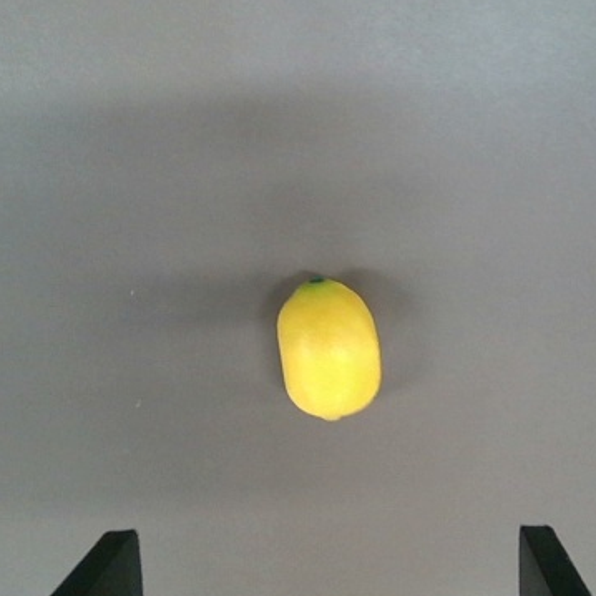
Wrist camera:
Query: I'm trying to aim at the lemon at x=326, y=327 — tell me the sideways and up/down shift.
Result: 0.01 meters to the left; 0.02 meters up
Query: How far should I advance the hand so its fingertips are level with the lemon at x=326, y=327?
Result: 0.21 meters
